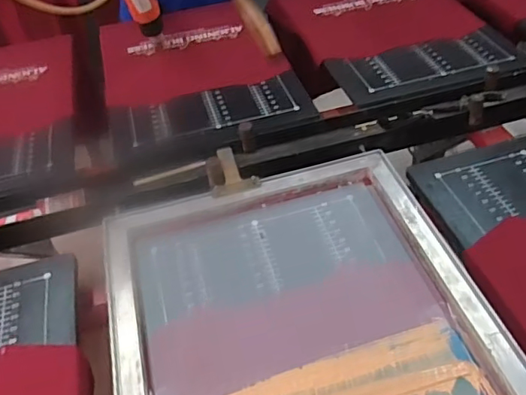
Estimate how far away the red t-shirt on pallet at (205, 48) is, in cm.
126.9
